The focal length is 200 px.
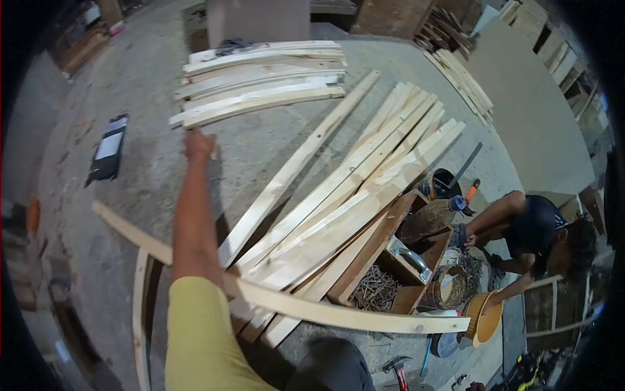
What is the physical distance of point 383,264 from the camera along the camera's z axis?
48.8 centimetres

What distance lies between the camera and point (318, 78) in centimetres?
64.9

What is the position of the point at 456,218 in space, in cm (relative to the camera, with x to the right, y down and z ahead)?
(53.1, 7.4, 60.7)

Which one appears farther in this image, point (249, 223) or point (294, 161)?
point (294, 161)

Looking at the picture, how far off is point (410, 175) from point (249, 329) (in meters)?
0.584

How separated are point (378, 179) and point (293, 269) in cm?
31.6

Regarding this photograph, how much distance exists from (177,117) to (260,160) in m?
0.340

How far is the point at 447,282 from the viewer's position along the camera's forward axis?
0.451 meters

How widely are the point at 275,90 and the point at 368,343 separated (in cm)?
82.4

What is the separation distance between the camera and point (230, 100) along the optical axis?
1.832 ft

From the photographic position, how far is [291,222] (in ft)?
1.550

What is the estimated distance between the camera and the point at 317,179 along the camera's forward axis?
0.552 metres

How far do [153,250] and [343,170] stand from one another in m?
0.518

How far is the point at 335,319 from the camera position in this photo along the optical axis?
1.139 feet

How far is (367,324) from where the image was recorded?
0.333 m

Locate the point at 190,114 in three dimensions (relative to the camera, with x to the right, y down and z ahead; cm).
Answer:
(-38.8, -26.6, 52.1)

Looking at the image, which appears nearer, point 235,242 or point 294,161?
point 235,242

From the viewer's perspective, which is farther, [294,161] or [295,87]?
[295,87]

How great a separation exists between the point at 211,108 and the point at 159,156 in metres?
0.227

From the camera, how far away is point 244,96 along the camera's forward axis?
0.570 m

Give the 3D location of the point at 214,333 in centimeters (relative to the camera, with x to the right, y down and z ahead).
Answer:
(-10.5, 14.6, 16.4)
